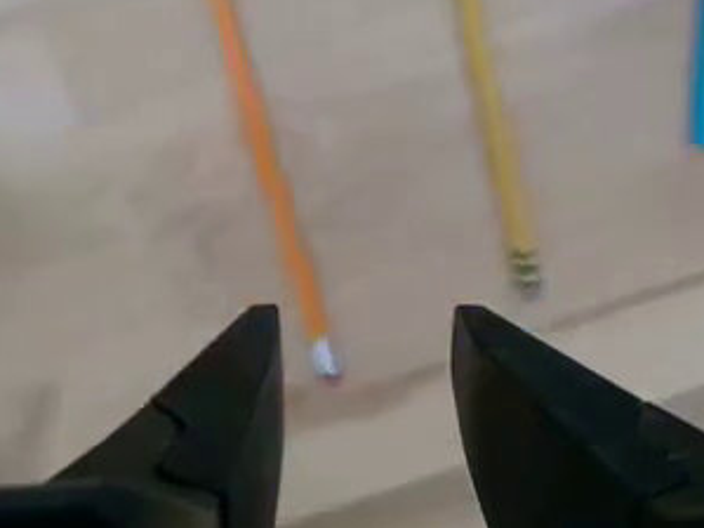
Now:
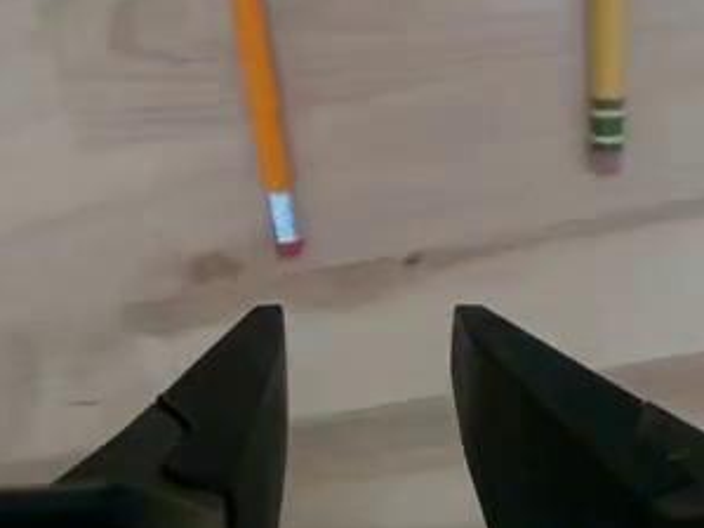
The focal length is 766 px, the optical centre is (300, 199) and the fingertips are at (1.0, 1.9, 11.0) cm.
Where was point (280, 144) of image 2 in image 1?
[318, 309]
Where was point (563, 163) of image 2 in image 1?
[502, 296]
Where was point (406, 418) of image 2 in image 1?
[416, 493]
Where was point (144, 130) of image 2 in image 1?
[225, 311]
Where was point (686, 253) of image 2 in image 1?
[594, 345]
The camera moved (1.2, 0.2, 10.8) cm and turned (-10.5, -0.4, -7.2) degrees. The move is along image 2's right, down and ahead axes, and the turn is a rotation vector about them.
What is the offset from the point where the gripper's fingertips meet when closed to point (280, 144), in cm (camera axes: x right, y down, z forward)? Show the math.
Match in image 1: (318, 309)
Lens distortion: small
Corrected for the turn = (318, 309) rotated by (10.5, 0.4, 7.2) degrees = (318, 170)
Disparity in x = 318 - 280 = 38 px
Pixels from centre = 318 - 300 = 18 px
Depth = (focal length · move right - pixels from centre · move ahead) / disparity = (766 · 1.2 - 18 · 10.8) / 38 = (919.2 - 194.4) / 38 = 724.8 / 38 = 19.1 cm
Right of the camera = (x - centre x) · depth / focal length = (280 - 300) · 19.1 / 766 = -0.5 cm
Down from the camera = (y - centre y) · depth / focal length = (144 - 199) · 19.1 / 766 = -1.4 cm
From the fingertips = (right, down, depth) - fingertips = (-0.5, -1.4, 19.1) - (1.0, 1.9, 11.0) = (-1.5, -3.3, 8.1) cm
Between the fingers? no
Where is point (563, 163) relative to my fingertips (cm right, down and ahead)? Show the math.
Match in image 1: (502, 296)
Lens distortion: small
Corrected for the turn = (502, 296) rotated by (10.5, 0.4, 7.2) degrees = (501, 180)
Disparity in x = 501 - 563 = -62 px
Pixels from centre = 501 - 300 = 201 px
Depth = (focal length · move right - pixels from centre · move ahead) / disparity = (766 · 1.2 - 201 · 10.8) / (-62) = (919.2 - 2170.8) / (-62) = -1251.6 / (-62) = 20.2 cm
Right of the camera = (x - centre x) · depth / focal length = (563 - 300) · 20.2 / 766 = 6.9 cm
Down from the camera = (y - centre y) · depth / focal length = (163 - 199) · 20.2 / 766 = -0.9 cm
From the fingertips = (right, down, depth) - fingertips = (6.9, -0.9, 20.2) - (1.0, 1.9, 11.0) = (5.9, -2.8, 9.2) cm
Between the fingers? no
